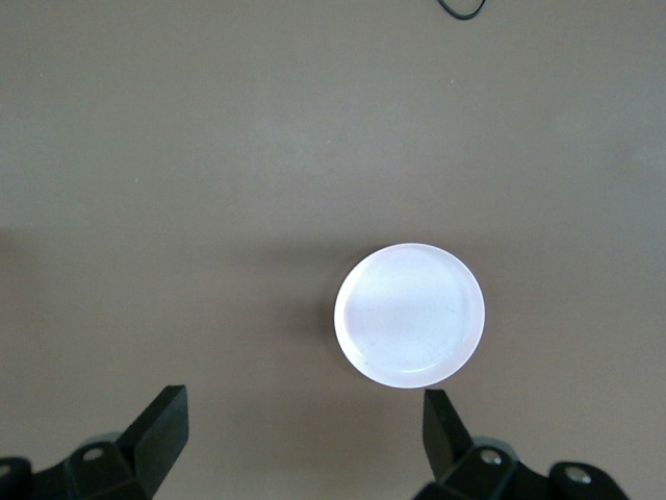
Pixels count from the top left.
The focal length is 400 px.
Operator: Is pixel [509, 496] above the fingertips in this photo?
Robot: No
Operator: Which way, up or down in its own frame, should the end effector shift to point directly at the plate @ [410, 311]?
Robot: Down
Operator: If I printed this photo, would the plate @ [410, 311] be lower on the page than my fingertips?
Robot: No
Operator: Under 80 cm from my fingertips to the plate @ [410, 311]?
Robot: Yes
